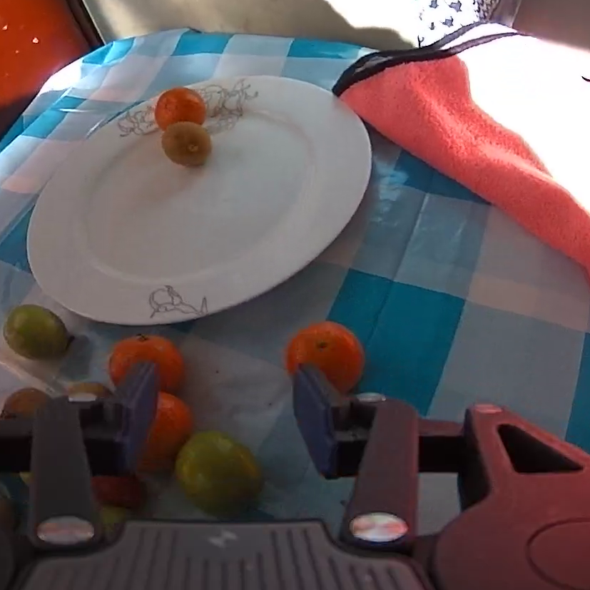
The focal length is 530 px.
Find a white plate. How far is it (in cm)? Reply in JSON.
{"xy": [130, 237], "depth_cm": 29.4}
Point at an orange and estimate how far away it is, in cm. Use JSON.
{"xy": [329, 347], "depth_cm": 19.3}
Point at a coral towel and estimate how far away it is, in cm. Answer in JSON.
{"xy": [499, 112], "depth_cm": 24.1}
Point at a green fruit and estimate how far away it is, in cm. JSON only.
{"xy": [218, 473], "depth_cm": 17.3}
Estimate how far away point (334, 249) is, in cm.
24.9
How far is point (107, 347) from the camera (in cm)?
25.3
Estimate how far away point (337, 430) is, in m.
0.096
